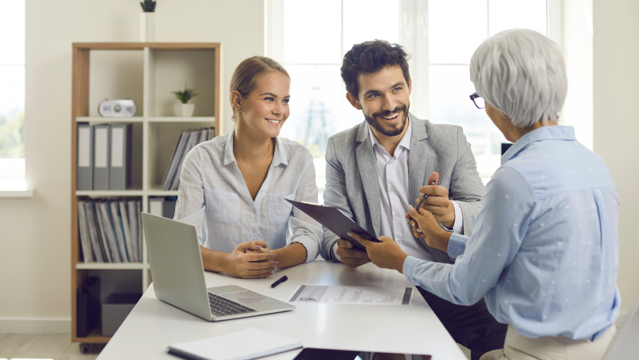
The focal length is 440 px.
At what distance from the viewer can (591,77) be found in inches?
104

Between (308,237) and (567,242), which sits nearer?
(567,242)

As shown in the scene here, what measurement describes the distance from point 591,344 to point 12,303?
10.2 feet

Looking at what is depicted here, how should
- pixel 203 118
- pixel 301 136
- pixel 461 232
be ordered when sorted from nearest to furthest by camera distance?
pixel 461 232 < pixel 203 118 < pixel 301 136

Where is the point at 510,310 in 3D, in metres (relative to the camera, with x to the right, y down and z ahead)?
(0.37, 0.25, 0.85)

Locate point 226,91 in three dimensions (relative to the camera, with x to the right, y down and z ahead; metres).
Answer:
(-0.55, -0.53, 2.59)

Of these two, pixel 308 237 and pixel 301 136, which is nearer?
pixel 308 237

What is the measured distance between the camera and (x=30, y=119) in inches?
104

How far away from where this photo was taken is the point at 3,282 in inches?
107

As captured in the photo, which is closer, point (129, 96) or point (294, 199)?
point (294, 199)

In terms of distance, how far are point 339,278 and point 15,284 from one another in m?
2.42

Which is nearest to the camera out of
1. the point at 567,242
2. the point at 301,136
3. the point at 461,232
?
the point at 567,242

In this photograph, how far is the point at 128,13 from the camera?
2627 mm

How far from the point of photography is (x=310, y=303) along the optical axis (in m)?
1.09

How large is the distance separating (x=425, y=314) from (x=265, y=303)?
1.25 ft

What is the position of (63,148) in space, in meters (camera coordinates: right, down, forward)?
(-1.56, -0.19, 2.67)

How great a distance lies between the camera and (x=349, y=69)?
5.68 feet

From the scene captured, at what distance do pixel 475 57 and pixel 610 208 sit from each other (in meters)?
0.40

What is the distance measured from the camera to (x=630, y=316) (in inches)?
31.3

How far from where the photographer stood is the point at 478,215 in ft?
2.98

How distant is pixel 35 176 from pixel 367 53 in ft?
7.25

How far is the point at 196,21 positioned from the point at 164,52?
27 cm

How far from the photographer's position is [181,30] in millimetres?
2617
